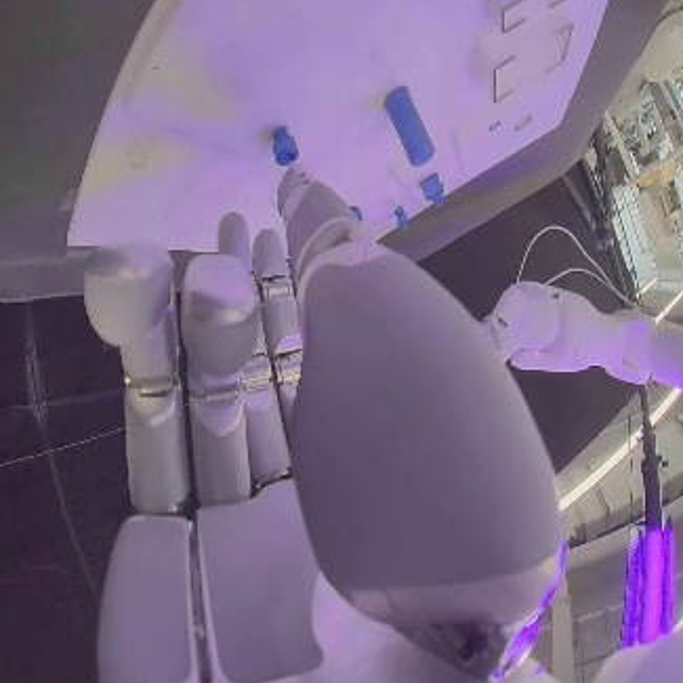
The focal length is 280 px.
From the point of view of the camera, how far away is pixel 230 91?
0.365 feet

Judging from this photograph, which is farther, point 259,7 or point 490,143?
point 490,143

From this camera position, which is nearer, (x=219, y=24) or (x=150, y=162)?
(x=219, y=24)

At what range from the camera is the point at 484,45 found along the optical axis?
5.06 inches

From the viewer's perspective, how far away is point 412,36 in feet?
0.384

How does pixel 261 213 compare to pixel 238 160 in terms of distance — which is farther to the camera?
pixel 261 213

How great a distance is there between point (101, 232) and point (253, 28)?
0.498 ft

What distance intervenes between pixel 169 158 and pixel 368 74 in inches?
4.85

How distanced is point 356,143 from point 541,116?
24.6 centimetres

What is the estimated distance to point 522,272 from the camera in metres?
0.689

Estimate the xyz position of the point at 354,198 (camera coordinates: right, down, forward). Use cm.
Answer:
(1.3, -11.8, 27.8)

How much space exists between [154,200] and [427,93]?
0.199m

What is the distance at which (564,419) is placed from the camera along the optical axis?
91.8 centimetres

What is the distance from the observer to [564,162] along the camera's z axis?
47.6cm

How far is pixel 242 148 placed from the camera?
0.151 meters

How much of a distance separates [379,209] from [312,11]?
247 mm

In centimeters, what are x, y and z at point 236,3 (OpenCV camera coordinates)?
(-4.2, -10.5, 7.4)

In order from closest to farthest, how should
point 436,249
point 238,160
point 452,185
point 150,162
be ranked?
point 150,162 < point 238,160 < point 452,185 < point 436,249

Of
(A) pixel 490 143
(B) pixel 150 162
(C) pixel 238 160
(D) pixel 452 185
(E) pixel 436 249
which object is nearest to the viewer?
(B) pixel 150 162

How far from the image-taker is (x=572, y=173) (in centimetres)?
58.7

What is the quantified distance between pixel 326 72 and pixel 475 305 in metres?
0.745

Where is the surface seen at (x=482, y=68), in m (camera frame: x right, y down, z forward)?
(0.100, -0.151, 0.146)

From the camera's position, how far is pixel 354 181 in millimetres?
247
